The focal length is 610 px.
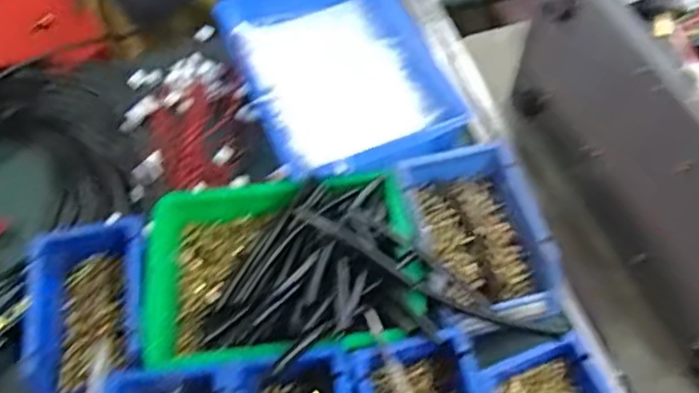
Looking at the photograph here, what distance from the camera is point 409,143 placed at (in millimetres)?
644

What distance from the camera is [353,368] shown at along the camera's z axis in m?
0.518

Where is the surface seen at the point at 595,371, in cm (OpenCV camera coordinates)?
(21.2, 15.0, 52.2)

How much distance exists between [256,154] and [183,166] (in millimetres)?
85

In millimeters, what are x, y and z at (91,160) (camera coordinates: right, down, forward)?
(-298, -43, 724)

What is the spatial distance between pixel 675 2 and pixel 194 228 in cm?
51.8

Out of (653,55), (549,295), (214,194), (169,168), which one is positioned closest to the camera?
(653,55)

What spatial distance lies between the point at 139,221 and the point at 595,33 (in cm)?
47.6

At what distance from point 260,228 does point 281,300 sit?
0.106 metres

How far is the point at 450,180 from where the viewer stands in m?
0.646

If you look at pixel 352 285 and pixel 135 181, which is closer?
pixel 352 285

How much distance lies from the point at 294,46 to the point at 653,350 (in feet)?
1.738

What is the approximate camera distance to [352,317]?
54.2 centimetres

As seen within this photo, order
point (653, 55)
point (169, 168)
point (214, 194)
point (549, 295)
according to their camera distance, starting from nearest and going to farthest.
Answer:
point (653, 55) → point (549, 295) → point (214, 194) → point (169, 168)

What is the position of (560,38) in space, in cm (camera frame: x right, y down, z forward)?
(21.8, -16.3, 61.4)

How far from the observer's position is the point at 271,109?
701 millimetres

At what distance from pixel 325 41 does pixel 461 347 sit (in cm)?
42.5

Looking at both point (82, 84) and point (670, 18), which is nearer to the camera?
point (670, 18)

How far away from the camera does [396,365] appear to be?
51.9 cm

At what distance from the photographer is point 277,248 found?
0.594 m

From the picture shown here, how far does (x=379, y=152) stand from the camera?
63.3 centimetres

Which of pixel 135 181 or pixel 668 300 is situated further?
pixel 135 181

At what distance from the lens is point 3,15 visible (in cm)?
132.7
